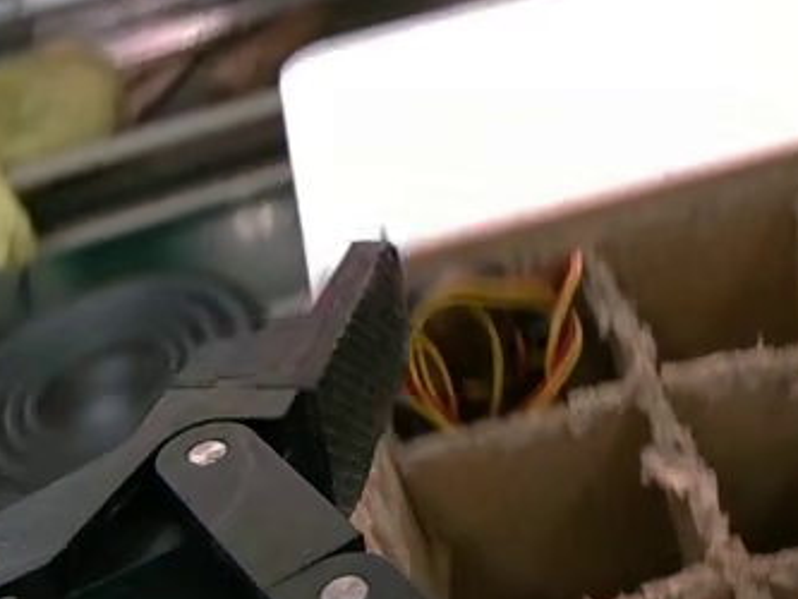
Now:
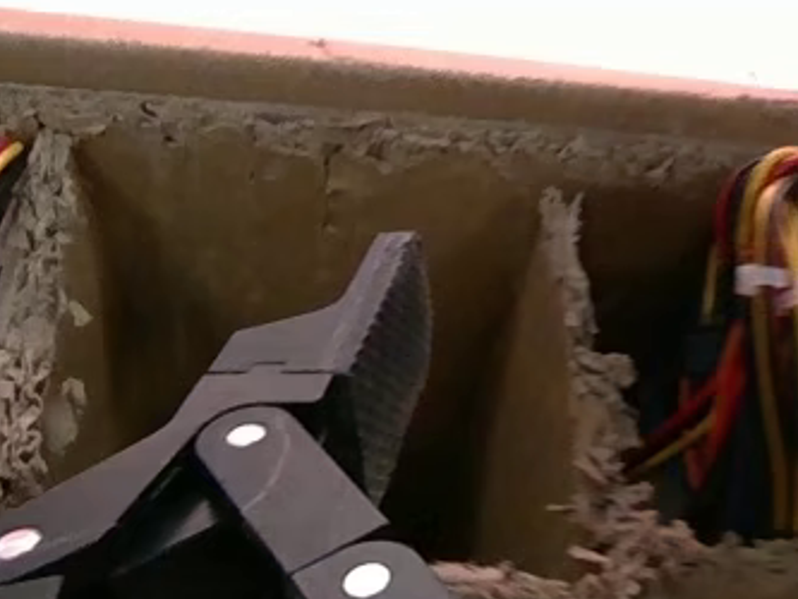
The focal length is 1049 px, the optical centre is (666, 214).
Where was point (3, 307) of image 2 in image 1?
[603, 313]
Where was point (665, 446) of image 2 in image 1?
out of view
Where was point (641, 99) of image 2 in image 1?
out of view
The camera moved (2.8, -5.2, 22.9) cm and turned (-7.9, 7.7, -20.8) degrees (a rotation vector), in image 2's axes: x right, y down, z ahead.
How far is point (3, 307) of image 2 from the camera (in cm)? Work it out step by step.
Same point in image 1: (603, 313)
Lens distortion: small
Corrected for the turn = (603, 313) rotated by (7.9, -7.7, 20.8) degrees = (457, 116)
Shift in x = 457 − 3 = 454 px
Pixels from centre = 457 − 666 = -209 px
Depth = (focal length × move right − pixels from centre × move ahead) ÷ shift = (1049 × 2.8 − (-209) × 22.9) ÷ 454 = (2937.2 − (-4786.1)) ÷ 454 = 7723.3 ÷ 454 = 17.0 cm
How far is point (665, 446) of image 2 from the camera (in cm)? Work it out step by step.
Same point in image 1: out of view, so can't triangulate
Depth by eye ≈ 19.8 cm
